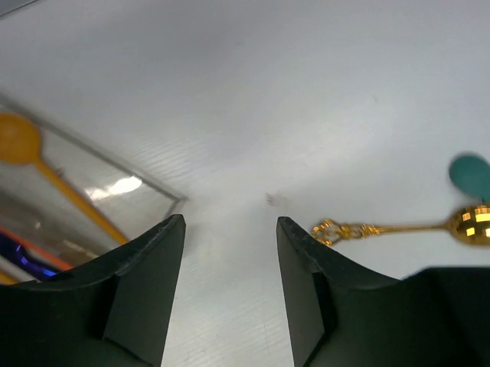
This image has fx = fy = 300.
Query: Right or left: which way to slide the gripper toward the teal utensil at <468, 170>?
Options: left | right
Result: right
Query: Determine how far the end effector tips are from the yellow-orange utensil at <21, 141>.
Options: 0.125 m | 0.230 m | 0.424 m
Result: 0.230 m
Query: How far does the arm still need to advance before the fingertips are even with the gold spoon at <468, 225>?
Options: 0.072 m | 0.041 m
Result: 0.072 m
